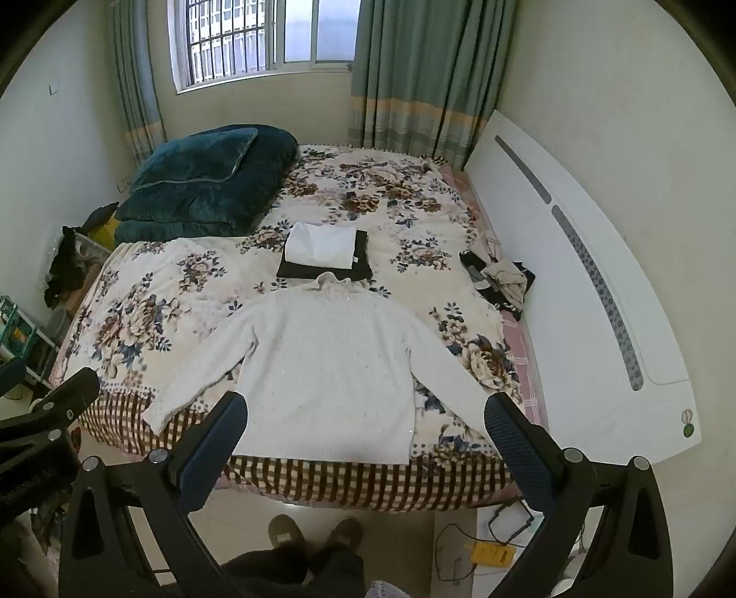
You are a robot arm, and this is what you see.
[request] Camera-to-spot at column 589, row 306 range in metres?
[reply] 0.629
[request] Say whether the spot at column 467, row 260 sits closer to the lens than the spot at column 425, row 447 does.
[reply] nope
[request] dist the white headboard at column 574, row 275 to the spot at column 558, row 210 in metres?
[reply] 0.265
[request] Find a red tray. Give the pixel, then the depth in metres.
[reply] not in this picture
